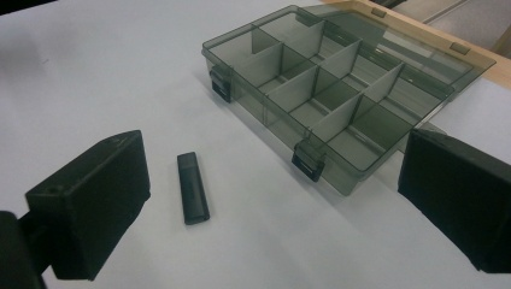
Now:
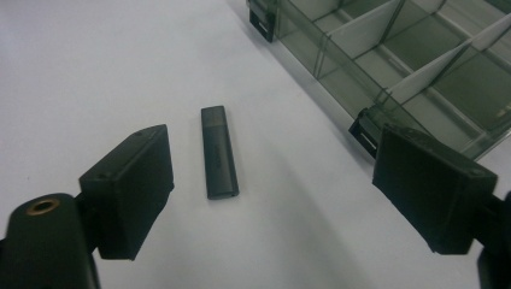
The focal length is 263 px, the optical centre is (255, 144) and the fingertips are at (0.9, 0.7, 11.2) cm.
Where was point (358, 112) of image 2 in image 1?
[294, 146]
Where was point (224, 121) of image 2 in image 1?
[196, 163]
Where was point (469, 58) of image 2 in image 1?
[374, 103]
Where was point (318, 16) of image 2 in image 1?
[264, 81]
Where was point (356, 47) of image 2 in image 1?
[292, 101]
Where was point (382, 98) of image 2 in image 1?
[307, 134]
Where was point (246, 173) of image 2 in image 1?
[214, 202]
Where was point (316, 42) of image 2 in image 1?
[260, 101]
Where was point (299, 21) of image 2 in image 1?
[246, 86]
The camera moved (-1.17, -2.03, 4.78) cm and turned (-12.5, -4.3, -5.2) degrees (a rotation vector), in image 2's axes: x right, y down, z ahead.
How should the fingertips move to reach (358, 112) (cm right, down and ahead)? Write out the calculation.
Match in image 1: (294, 146)
Lens distortion: small
With the camera's turn undone = (294, 146) rotated by (12.5, 4.3, 5.2) degrees = (318, 92)
Parallax in x = 318 - 358 = -40 px
Pixels from centre = 318 - 255 = 63 px
Depth = (focal length · move right - pixels from centre · move ahead) / parallax = (263 · (-1.17) - 63 · 4.78) / (-40) = (-307.71 - 301.14) / (-40) = -608.85 / (-40) = 15.2 cm
Right of the camera = (x - centre x) · depth / focal length = (358 - 255) · 15.2 / 263 = 6.0 cm
Down from the camera = (y - centre y) · depth / focal length = (112 - 144) · 15.2 / 263 = -1.8 cm
From the fingertips = (right, down, depth) - fingertips = (6.0, -1.8, 15.2) - (0.9, 0.7, 11.2) = (5.1, -2.5, 4.0) cm
Between the fingers? no
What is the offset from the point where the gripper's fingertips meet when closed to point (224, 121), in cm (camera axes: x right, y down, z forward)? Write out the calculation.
Match in image 1: (196, 163)
Lens distortion: small
With the camera's turn undone = (196, 163) rotated by (12.5, 4.3, 5.2) degrees = (217, 101)
Parallax in y = 101 - 121 = -20 px
Pixels from centre = 101 - 144 = -43 px
Depth = (focal length · move down - pixels from centre · move ahead) / parallax = (263 · (-2.03) - (-43) · 4.78) / (-20) = (-533.89 - (-205.54)) / (-20) = -328.35 / (-20) = 16.4 cm
Right of the camera = (x - centre x) · depth / focal length = (224 - 255) · 16.4 / 263 = -1.9 cm
Down from the camera = (y - centre y) · depth / focal length = (121 - 144) · 16.4 / 263 = -1.4 cm
From the fingertips = (right, down, depth) - fingertips = (-1.9, -1.4, 16.4) - (0.9, 0.7, 11.2) = (-2.8, -2.1, 5.2) cm
Between the fingers? no
